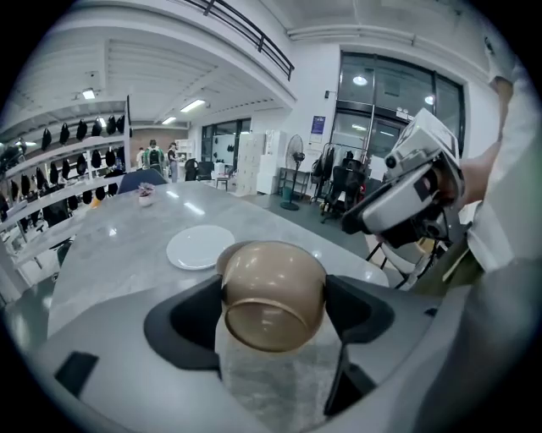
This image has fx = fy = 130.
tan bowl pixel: (273, 292)
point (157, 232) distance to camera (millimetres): 277
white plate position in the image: (199, 248)
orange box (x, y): Not visible
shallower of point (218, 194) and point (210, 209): point (210, 209)
